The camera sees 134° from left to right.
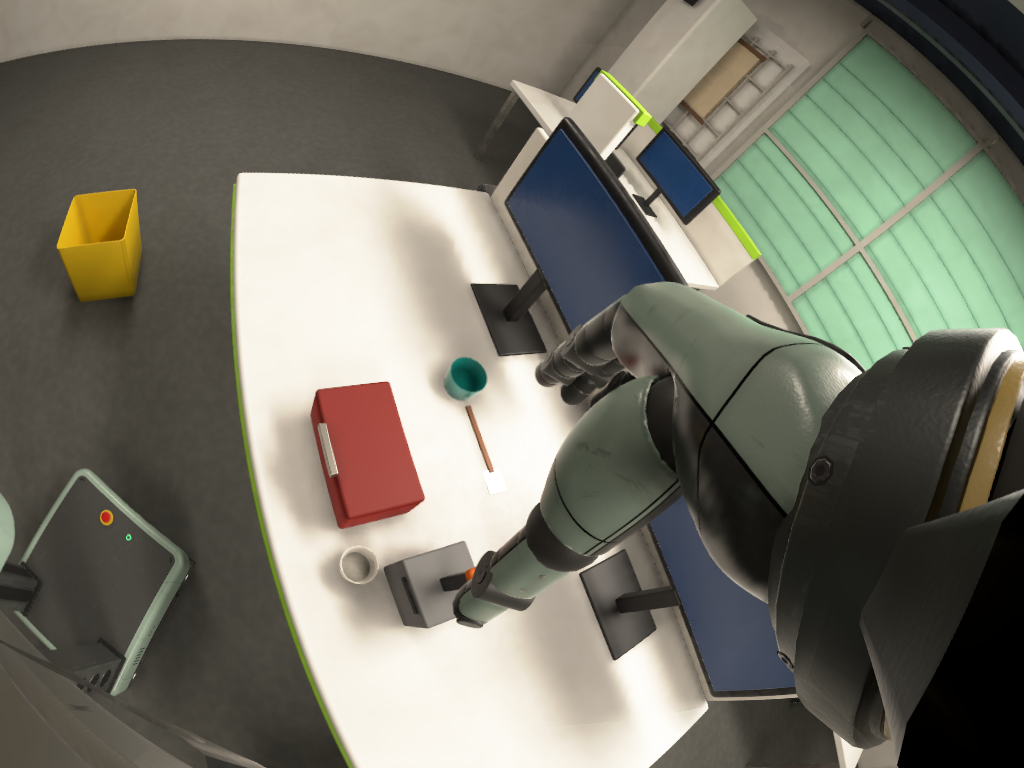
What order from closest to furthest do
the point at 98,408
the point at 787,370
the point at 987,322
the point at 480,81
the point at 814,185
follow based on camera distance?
the point at 787,370, the point at 98,408, the point at 987,322, the point at 814,185, the point at 480,81

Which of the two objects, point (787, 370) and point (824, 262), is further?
point (824, 262)

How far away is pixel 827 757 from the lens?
2.03 m

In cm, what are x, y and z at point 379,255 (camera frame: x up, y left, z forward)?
(37.0, 38.2, 118.2)

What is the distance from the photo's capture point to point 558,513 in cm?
10.2

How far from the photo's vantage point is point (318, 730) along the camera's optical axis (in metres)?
1.06

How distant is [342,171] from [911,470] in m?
2.91

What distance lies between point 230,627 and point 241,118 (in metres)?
2.94

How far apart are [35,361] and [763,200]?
4668mm

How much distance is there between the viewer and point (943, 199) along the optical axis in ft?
5.74

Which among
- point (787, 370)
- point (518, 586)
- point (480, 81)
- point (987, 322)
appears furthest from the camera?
point (480, 81)

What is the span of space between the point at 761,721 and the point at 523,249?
10.418 feet

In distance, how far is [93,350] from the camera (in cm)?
120.1

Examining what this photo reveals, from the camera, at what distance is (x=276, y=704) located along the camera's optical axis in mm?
1045

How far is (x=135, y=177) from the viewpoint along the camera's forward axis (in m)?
1.58

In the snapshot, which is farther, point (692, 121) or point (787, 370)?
point (692, 121)

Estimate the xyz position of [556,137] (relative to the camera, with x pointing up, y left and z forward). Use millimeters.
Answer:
(645, -116, 1014)

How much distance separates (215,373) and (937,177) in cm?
438.3

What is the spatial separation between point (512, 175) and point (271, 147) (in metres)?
1.82

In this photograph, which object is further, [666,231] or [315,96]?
[315,96]

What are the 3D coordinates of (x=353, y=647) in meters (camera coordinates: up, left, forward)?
(-0.504, 0.303, 0.692)

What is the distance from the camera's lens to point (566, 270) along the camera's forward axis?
41.54 inches

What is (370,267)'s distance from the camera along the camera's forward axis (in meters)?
1.15
